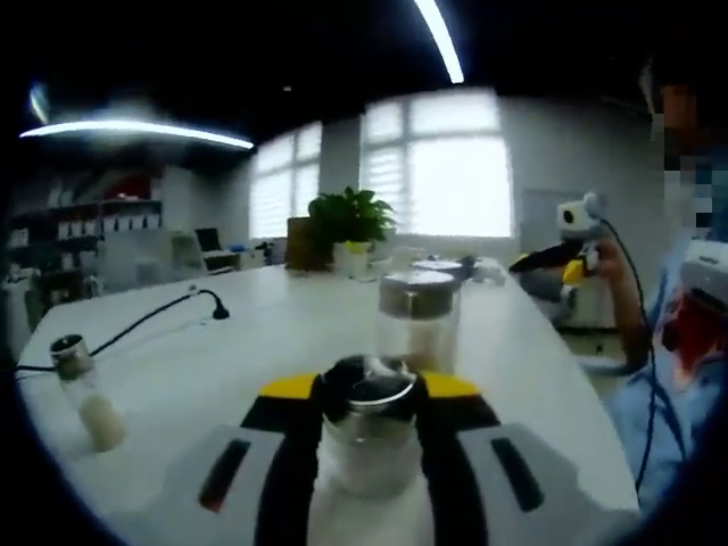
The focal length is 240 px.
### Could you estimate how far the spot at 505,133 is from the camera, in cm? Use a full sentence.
The spot at 505,133 is at a depth of 193.8 centimeters.

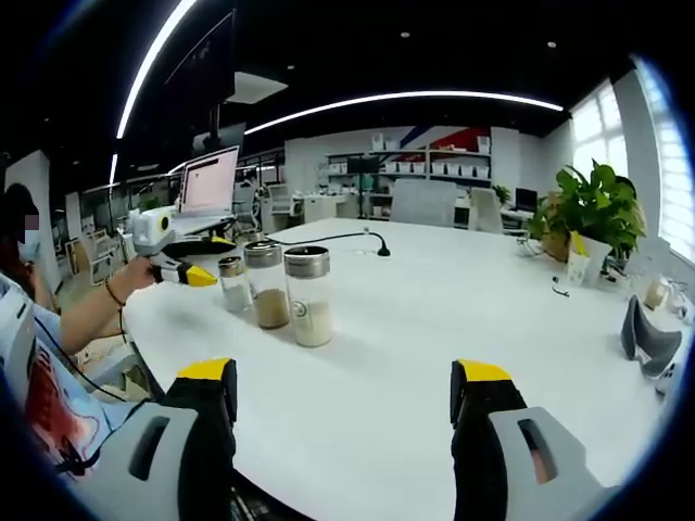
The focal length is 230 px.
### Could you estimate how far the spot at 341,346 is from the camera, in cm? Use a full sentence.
The spot at 341,346 is at a depth of 28.7 centimeters.

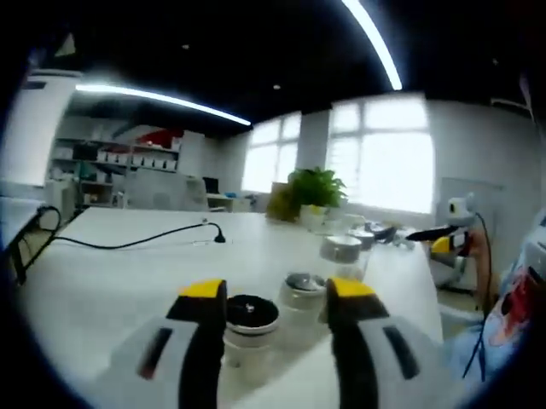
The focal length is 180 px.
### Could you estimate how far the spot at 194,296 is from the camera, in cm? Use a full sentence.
The spot at 194,296 is at a depth of 7.9 centimeters.

